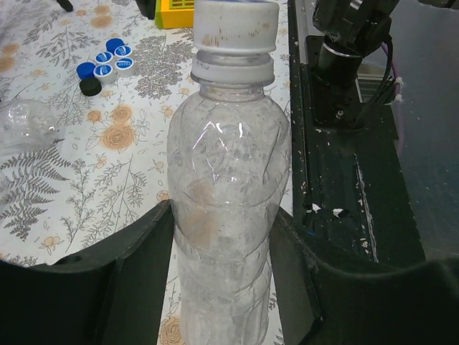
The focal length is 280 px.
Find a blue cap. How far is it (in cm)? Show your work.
Position in the image: (84, 70)
Edges: (76, 72), (94, 68)
Size in pixels = √((94 − 76)² + (72 − 68)²) = 18 px
Actual size ≈ 2.7 cm
Depth = focal length × actual size / size in pixels = 280 × 2.7 / 18 = 42.0 cm
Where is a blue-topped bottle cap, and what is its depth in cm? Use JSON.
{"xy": [125, 50], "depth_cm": 45.6}
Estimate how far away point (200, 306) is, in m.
0.144
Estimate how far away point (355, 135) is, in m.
0.386
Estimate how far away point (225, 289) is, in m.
0.132
